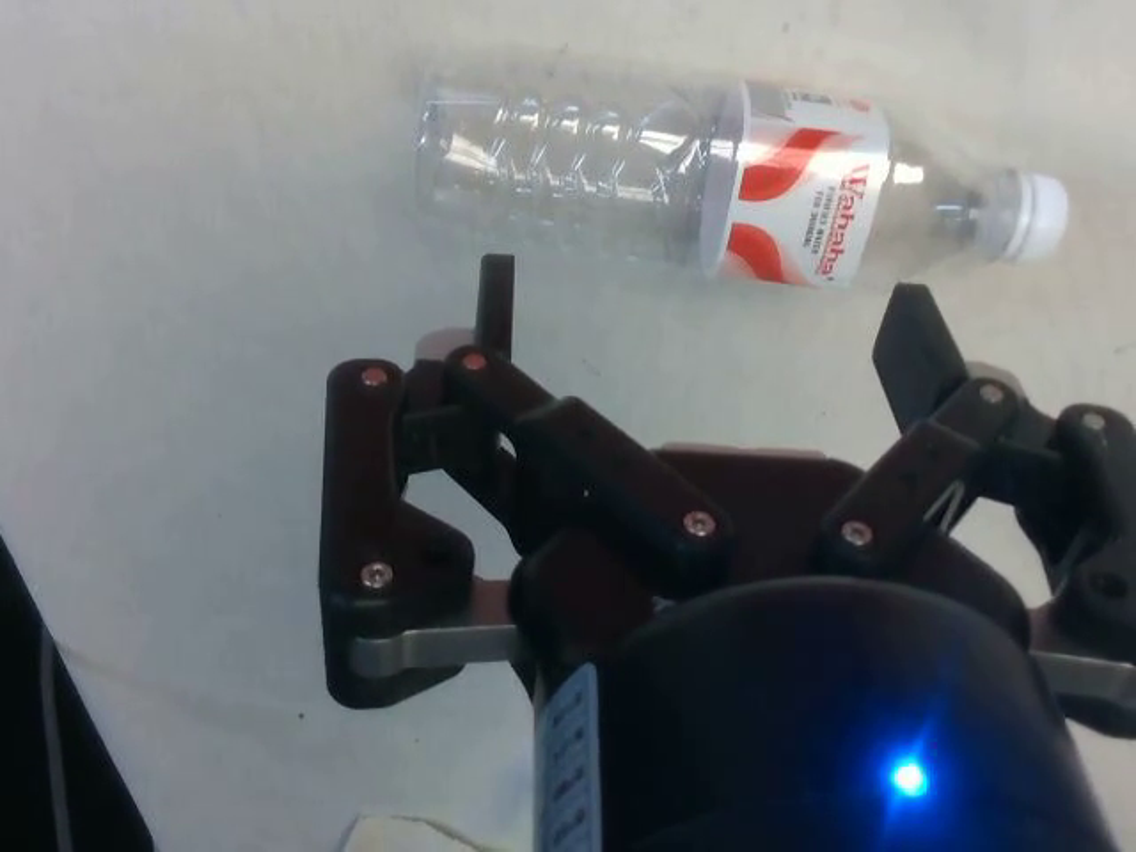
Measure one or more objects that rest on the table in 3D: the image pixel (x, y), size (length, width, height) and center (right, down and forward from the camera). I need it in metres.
- clear plastic bottle: [764, 181], [0.226, 0.078, 0.061], [0.058, -0.083, 0.392] m

